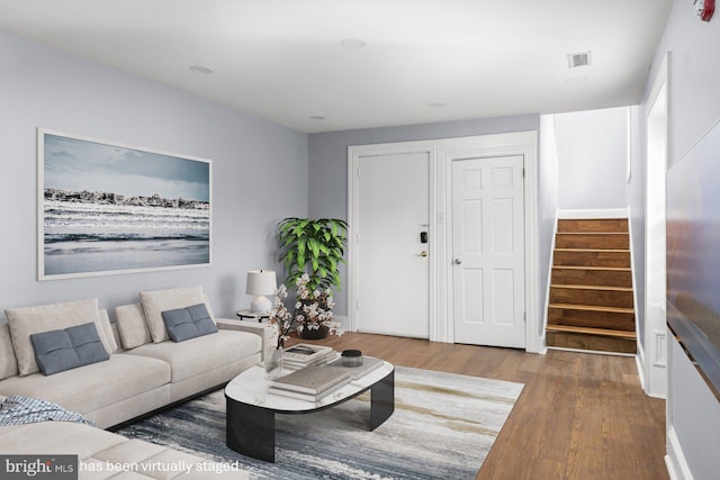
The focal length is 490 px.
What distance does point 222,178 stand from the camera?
189 inches

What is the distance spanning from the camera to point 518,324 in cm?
515

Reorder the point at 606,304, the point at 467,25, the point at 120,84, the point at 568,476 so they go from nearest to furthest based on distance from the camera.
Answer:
the point at 568,476 → the point at 467,25 → the point at 120,84 → the point at 606,304

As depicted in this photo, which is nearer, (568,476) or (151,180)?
(568,476)

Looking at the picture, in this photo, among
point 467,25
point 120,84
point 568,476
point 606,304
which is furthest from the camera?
point 606,304

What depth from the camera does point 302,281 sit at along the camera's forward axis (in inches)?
125

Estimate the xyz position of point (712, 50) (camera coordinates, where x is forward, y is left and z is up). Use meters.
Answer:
(1.80, -1.29, 0.70)

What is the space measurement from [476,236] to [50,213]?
391cm

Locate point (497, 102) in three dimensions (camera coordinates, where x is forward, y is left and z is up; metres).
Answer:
(4.64, -1.30, 1.30)

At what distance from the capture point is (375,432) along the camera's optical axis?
9.70ft

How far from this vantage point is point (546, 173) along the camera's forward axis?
5.80m

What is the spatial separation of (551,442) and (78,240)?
3.40 m

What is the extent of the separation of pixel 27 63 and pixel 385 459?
10.8ft

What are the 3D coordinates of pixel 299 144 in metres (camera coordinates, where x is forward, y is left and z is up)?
(6.03, 0.74, 1.17)

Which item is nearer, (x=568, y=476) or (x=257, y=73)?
(x=568, y=476)

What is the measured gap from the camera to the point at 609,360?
468 cm

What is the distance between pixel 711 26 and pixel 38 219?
3771 millimetres

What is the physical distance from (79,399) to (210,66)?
2440mm

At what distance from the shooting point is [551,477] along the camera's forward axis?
2.45 m

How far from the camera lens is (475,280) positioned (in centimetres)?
534

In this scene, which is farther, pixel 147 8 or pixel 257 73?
pixel 257 73

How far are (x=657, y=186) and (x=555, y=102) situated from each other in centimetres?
139

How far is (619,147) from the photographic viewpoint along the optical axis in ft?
25.2
